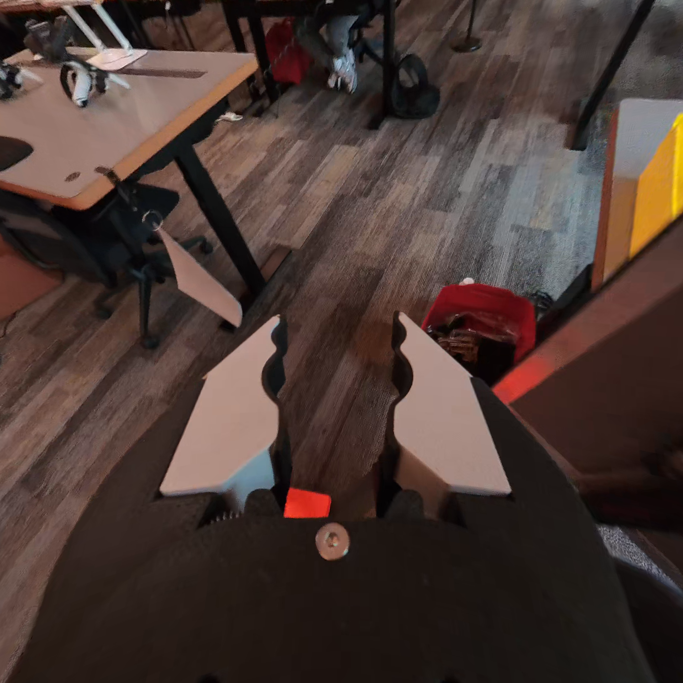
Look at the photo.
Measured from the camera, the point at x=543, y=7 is 9.0 feet away.
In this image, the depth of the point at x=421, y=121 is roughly 6.8 feet.
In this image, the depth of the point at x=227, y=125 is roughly 7.9 feet.
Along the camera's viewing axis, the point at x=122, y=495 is 0.2 feet out.
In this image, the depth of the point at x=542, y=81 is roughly 6.9 feet.
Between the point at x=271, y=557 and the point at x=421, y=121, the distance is 8.7 feet.
